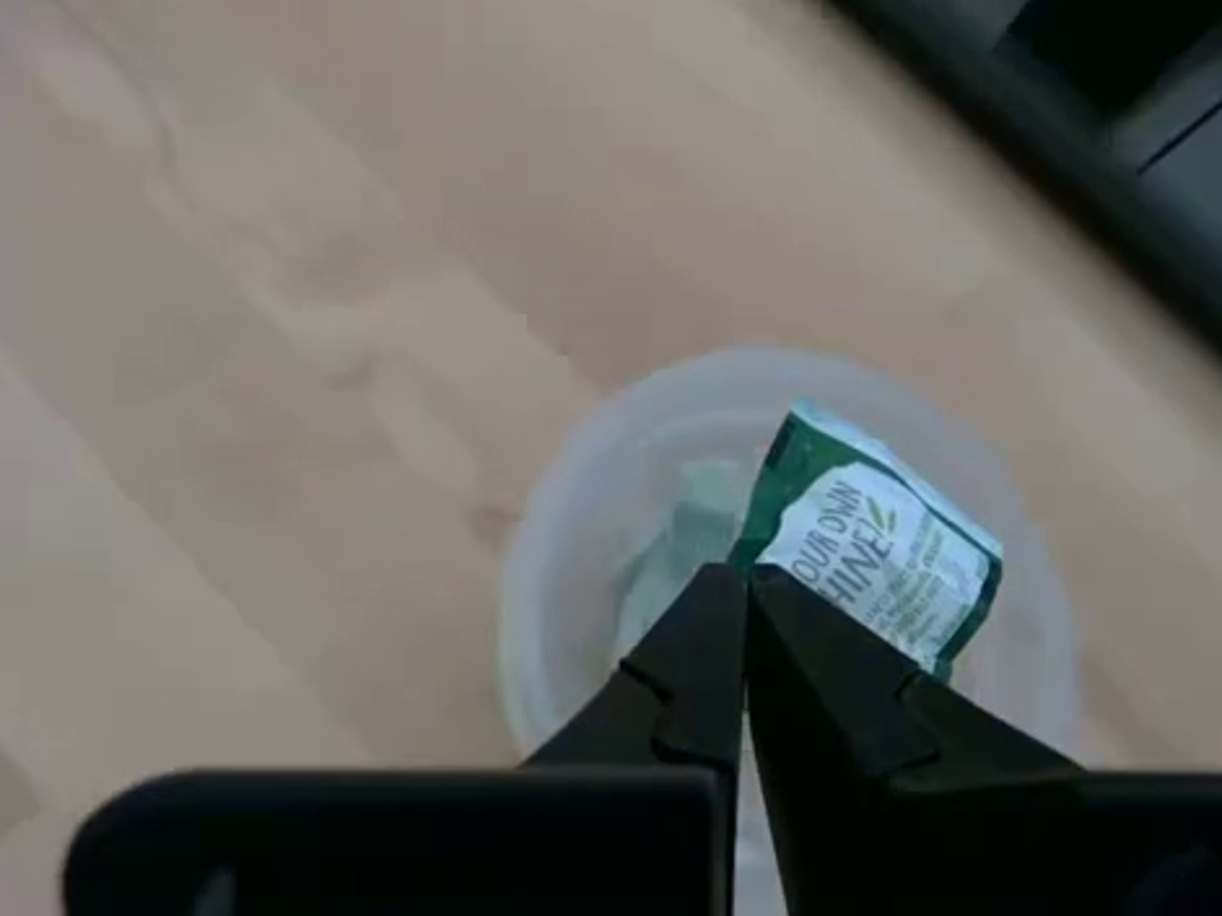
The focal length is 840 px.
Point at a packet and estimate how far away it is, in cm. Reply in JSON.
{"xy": [849, 522], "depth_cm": 11.3}
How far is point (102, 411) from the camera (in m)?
0.183
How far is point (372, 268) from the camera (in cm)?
21.0
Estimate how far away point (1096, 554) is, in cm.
23.0
